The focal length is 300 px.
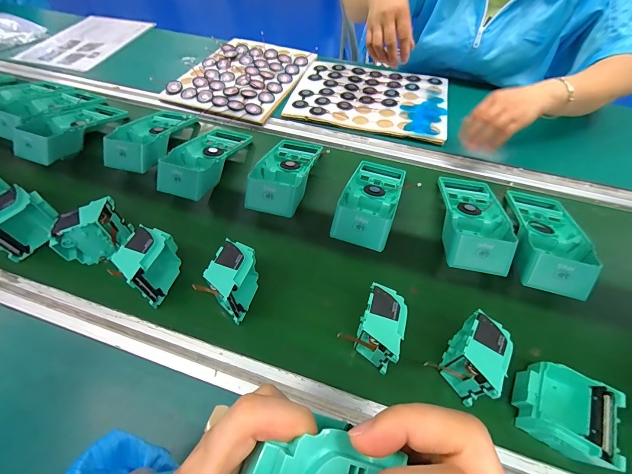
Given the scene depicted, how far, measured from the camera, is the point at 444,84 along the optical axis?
2.241ft

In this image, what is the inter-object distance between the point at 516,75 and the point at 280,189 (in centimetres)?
61.0

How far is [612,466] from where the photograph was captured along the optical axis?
27.4 centimetres

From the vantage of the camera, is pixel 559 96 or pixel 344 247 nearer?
pixel 344 247

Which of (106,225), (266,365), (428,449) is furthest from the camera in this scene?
(106,225)

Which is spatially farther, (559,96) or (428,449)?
(559,96)

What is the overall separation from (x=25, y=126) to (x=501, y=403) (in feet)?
2.67

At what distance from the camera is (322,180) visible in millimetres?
529

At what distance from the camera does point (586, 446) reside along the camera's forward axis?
0.28 m

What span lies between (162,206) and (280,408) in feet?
1.47

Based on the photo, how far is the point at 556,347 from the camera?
37.0 cm

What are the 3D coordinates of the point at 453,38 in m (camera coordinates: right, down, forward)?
(0.296, -0.428, 0.655)

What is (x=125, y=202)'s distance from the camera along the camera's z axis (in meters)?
0.49

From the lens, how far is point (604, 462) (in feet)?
0.91

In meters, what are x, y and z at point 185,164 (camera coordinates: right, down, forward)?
(-0.220, -0.123, 0.513)

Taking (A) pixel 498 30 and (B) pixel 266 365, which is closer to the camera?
(B) pixel 266 365

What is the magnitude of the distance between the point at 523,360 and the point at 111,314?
49.8 centimetres

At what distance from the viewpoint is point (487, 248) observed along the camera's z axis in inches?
15.29

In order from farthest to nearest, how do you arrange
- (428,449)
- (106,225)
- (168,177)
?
1. (168,177)
2. (106,225)
3. (428,449)

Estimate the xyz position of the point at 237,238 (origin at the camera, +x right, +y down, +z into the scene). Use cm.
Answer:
(-11.6, 0.2, 44.7)

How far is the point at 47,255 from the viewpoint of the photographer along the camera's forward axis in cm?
43.4

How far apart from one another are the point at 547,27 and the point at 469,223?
48.5 cm

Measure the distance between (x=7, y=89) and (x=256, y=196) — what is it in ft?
2.00
